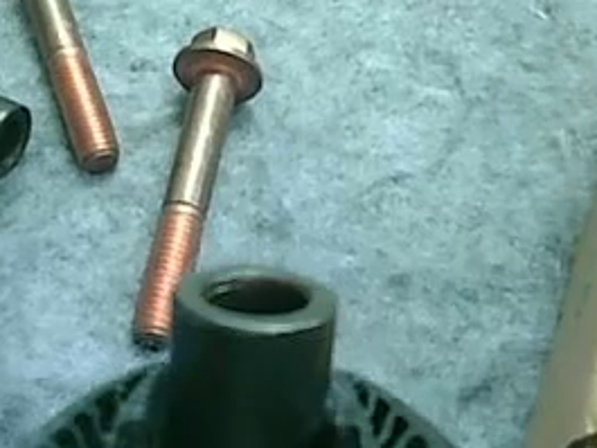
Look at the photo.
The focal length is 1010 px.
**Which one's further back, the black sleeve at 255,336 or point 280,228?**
point 280,228

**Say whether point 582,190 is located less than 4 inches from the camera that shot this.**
no

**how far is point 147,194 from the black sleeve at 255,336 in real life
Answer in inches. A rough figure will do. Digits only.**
5

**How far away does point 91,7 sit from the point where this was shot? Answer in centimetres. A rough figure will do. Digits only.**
25

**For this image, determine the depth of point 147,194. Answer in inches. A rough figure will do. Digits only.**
9

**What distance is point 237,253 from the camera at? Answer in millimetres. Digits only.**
215

